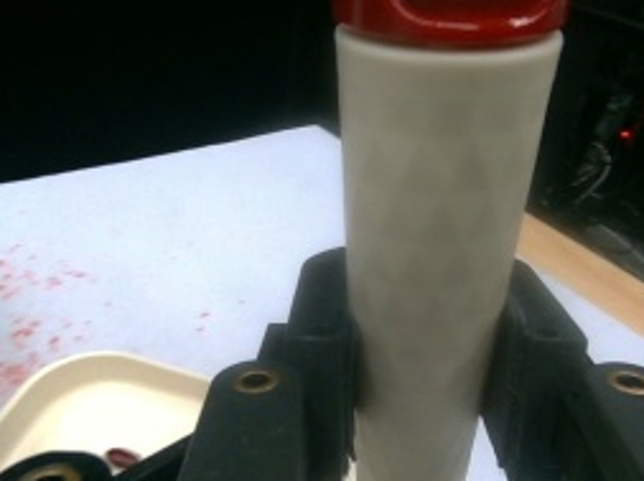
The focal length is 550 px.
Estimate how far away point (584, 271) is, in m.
0.447
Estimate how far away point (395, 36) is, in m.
0.060
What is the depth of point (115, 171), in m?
0.420
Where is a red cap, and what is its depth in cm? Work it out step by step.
Pixel: (495, 8)
Endpoints: (334, 11), (566, 11)
Span in the image = 566 - 334 = 232 px
Actual span: about 2.6 cm
Depth = focal length * actual span / span in the image = 550 * 2.6 / 232 = 6.2 cm
